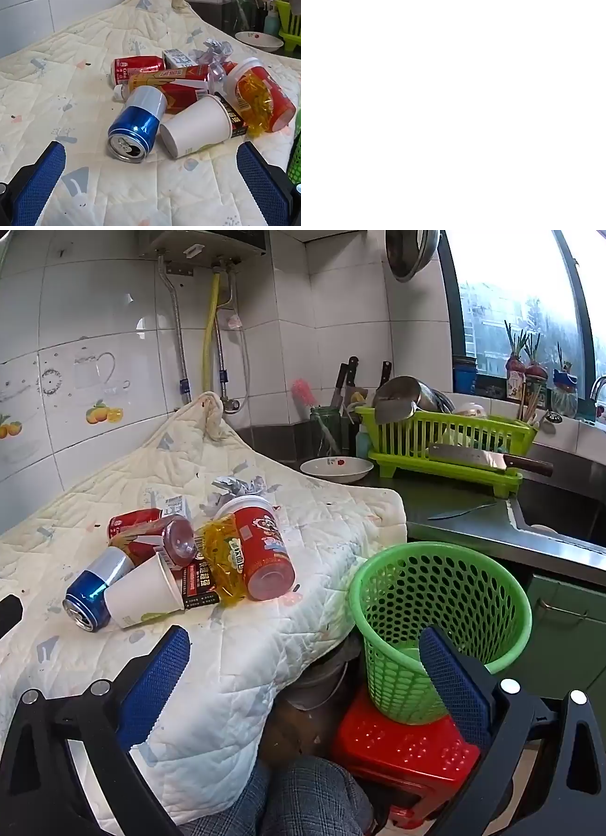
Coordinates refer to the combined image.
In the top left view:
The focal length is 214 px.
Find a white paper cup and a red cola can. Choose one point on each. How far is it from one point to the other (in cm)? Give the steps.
White paper cup: at (196, 124), depth ≈ 27.4 cm
Red cola can: at (139, 67), depth ≈ 43.8 cm
Gap in the image plane ≈ 12.1 cm
Depth gap = 43.8 − 27.4 = 16.4 cm
Distance = √(gap in the image plane² + depth gap²) = √(12.1² + 16.4²) = 20.4 cm
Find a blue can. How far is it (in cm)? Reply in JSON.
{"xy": [139, 123], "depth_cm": 27.2}
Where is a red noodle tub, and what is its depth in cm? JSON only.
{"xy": [270, 87], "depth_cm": 31.5}
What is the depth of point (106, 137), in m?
0.333
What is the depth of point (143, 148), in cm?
26.0
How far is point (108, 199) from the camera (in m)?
0.231
